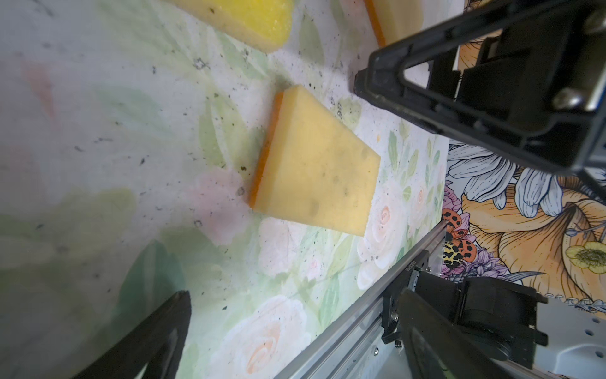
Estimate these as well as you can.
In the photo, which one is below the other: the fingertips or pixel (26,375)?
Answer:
Pixel (26,375) appears below the fingertips in the photo.
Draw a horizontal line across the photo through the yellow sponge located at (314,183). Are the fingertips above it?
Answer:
No.
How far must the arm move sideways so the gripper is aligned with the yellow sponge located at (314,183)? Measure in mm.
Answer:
About 13 millimetres to the right.
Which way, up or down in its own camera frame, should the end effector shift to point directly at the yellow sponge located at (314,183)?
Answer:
Go up.
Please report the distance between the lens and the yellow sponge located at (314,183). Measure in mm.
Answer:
Depth: 133 millimetres.
